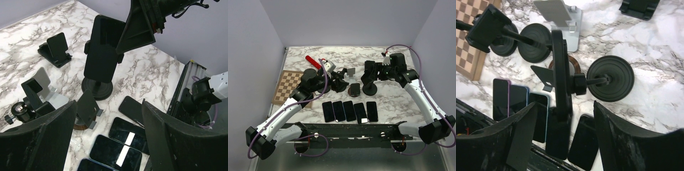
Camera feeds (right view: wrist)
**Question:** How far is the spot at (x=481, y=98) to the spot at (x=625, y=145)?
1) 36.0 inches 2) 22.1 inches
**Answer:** 2)

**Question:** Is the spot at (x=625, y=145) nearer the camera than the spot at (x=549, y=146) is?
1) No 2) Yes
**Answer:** 2)

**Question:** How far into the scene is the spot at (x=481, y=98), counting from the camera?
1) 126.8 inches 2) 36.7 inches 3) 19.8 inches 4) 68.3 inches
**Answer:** 3)

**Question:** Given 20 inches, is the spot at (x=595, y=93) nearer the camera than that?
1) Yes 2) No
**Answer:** 1)

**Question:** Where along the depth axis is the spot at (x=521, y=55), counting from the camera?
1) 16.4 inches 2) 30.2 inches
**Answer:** 1)

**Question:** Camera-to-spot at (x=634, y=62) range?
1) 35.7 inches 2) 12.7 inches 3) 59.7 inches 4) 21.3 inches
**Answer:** 2)

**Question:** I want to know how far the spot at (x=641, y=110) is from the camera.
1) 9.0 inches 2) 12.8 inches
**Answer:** 2)

